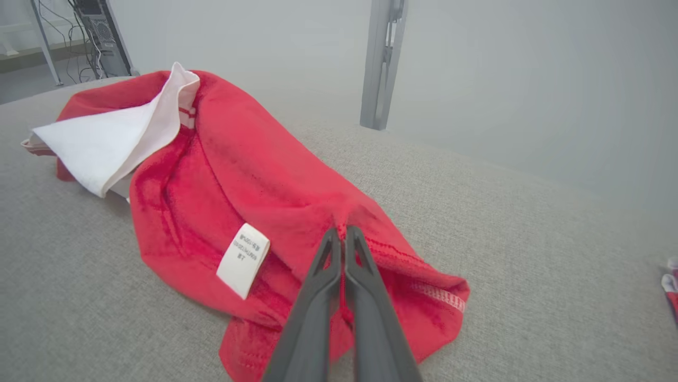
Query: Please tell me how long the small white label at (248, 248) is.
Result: Around 3.1 cm
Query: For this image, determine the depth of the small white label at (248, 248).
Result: Around 13.0 cm
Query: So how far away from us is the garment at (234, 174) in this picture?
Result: Around 17.0 cm
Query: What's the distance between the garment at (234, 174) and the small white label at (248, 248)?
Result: Around 6.1 cm
